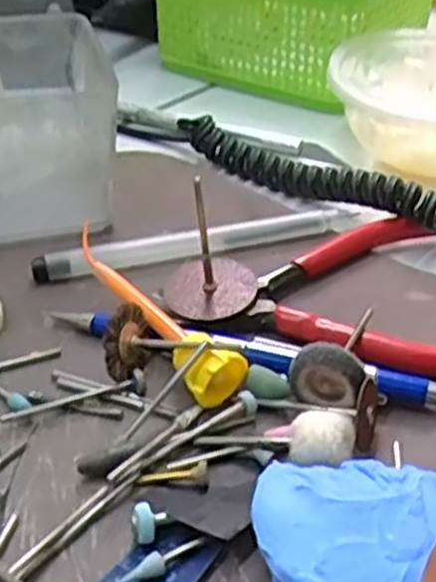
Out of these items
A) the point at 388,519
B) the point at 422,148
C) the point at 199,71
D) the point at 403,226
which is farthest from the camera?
the point at 199,71

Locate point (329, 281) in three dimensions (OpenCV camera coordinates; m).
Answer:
(0.042, -0.004, 0.292)

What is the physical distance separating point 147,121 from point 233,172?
0.215 ft

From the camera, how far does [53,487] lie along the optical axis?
0.727 feet

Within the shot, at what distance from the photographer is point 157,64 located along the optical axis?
1.494 feet

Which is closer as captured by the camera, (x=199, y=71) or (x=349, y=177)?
(x=349, y=177)

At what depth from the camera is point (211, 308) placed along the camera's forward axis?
0.880ft

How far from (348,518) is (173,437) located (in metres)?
0.063

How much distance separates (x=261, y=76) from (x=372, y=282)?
0.175 m

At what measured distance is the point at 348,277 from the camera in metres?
0.294

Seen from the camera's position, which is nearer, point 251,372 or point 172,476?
point 172,476

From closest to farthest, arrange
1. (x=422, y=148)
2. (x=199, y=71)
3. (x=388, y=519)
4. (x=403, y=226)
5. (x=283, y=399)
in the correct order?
(x=388, y=519)
(x=283, y=399)
(x=403, y=226)
(x=422, y=148)
(x=199, y=71)

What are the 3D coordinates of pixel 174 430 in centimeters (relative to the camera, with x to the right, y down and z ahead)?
(-1.2, 4.0, 23.2)

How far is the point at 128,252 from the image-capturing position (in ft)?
0.987

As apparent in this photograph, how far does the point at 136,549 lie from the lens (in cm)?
20.4

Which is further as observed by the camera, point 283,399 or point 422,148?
point 422,148

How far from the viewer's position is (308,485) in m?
0.197

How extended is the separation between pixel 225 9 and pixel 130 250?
17.6 centimetres

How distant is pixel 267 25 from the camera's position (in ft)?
1.315

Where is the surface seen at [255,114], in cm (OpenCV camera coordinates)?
(2.0, -9.7, 42.8)

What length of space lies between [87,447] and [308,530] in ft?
0.251

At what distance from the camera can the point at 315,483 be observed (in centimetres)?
19.8

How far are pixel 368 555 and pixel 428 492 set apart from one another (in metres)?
0.027
